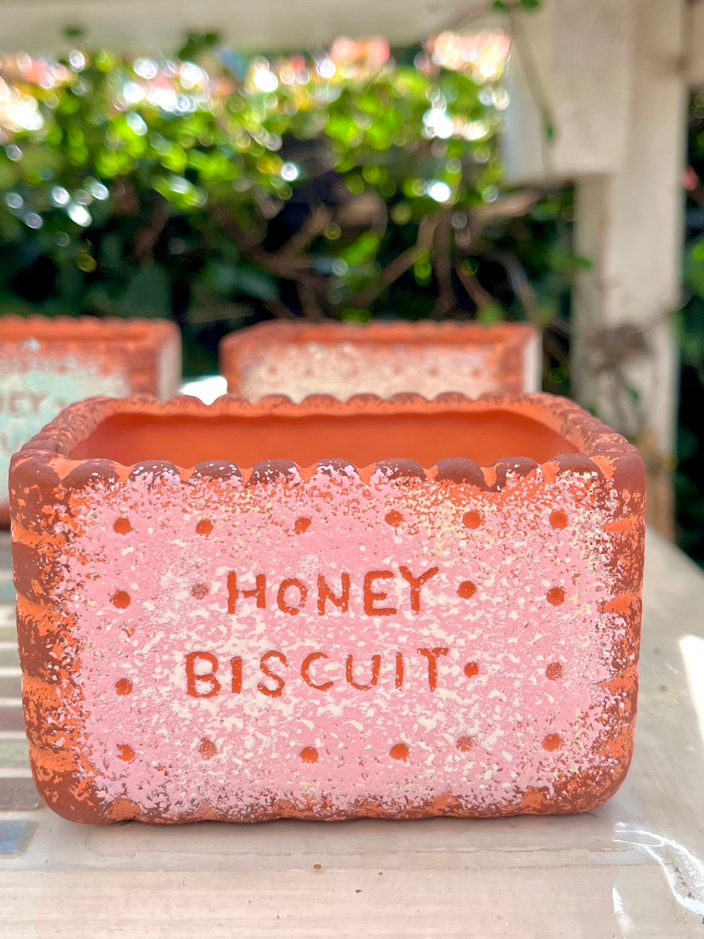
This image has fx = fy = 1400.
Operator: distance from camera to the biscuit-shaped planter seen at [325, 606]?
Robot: 14.7in.
